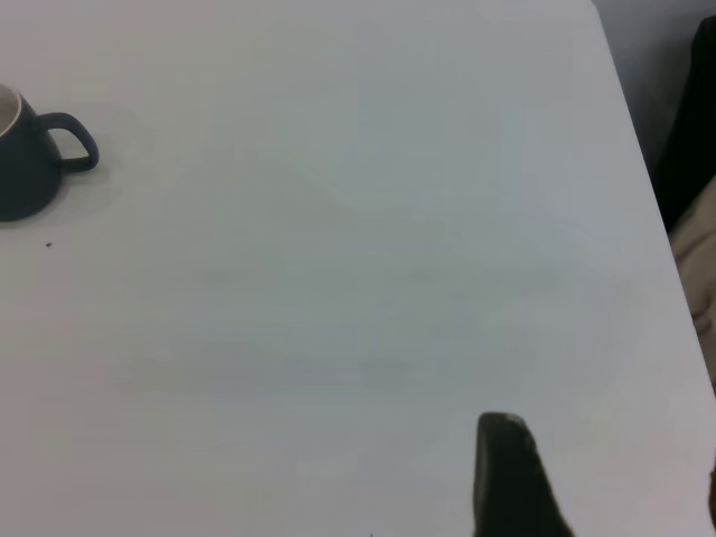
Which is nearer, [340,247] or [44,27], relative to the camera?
[340,247]

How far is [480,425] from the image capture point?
48.3cm

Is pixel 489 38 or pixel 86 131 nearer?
pixel 86 131

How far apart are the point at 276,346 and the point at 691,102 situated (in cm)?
68.1

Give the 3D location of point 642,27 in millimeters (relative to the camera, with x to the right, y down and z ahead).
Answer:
(385, -327, 909)

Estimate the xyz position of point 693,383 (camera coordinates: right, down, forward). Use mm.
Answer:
(251, 80, 505)

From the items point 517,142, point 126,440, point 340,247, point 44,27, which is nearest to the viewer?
point 126,440

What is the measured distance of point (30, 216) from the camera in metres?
0.573

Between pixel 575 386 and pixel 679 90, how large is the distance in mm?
682

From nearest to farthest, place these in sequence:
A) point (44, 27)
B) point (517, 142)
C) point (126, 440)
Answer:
point (126, 440), point (517, 142), point (44, 27)

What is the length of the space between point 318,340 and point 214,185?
0.176 metres

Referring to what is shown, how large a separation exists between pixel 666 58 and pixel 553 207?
515 millimetres

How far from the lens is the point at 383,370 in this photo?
1.659 ft

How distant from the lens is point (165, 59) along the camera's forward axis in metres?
0.668

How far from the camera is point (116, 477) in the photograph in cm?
46.5

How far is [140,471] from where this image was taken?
467 millimetres

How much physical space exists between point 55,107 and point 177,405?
324 mm

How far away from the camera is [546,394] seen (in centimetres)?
49.8

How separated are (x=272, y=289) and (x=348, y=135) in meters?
0.172

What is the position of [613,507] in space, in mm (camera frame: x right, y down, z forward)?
(175, 156, 459)

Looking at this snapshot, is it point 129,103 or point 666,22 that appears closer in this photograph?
point 129,103

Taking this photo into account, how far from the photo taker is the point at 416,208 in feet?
1.910

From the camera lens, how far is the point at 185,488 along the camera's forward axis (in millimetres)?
462
